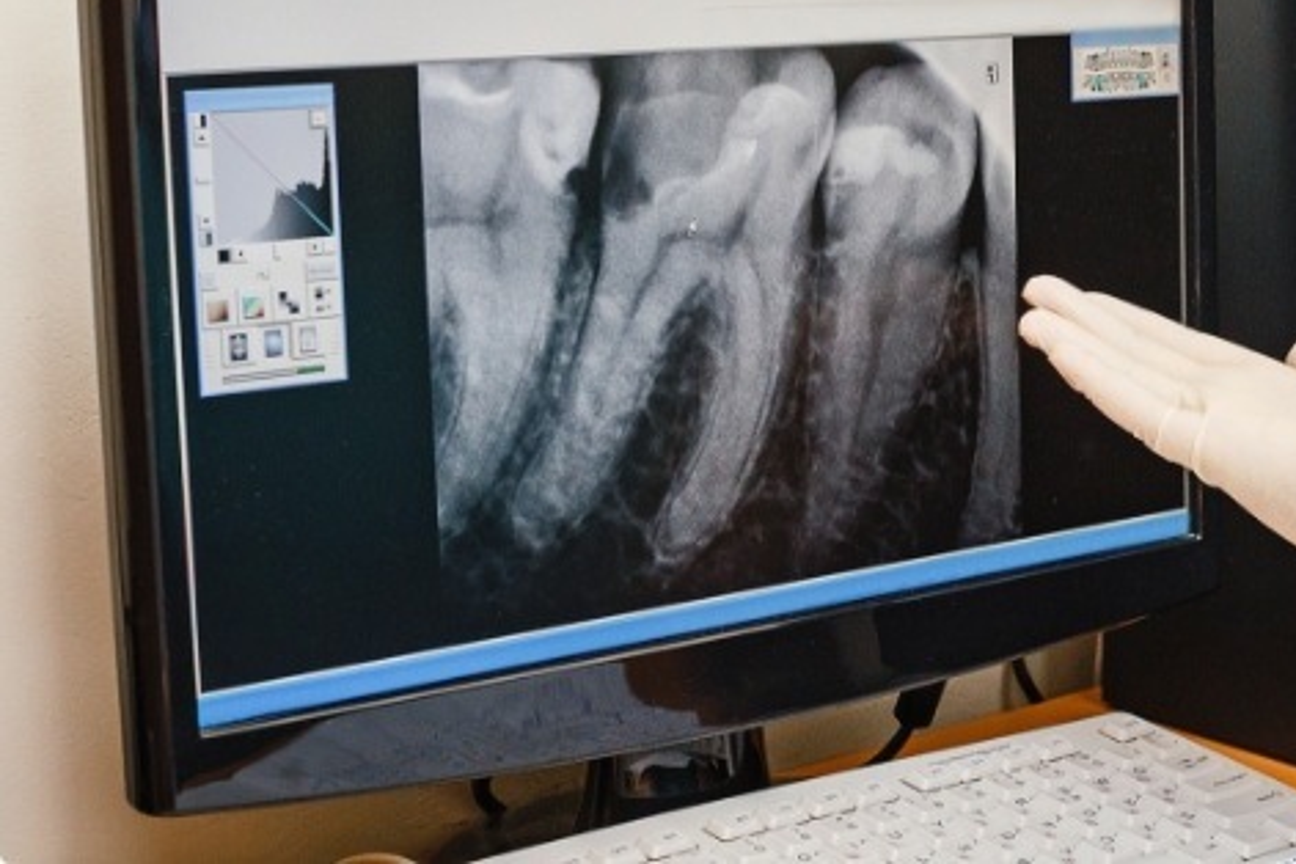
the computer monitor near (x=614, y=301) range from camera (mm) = 1309
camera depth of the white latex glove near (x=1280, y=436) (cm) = 129.4
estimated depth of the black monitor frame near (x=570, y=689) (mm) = 1308
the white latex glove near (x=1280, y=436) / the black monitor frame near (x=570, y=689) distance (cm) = 27.3
